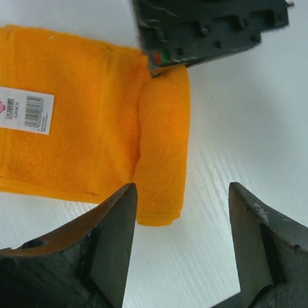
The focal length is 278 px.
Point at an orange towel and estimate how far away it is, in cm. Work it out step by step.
Position in the image: (70, 129)
Endpoints: (56, 198), (91, 39)
Apparent size = sqrt((91 - 56)^2 + (198 - 39)^2) = 163 px
True size ≈ 12.8 cm
Distance from the camera = focal length * true size / apparent size = 278 * 12.8 / 163 = 21.8 cm
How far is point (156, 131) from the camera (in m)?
0.20
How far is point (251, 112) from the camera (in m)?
0.24
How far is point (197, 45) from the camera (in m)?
0.13
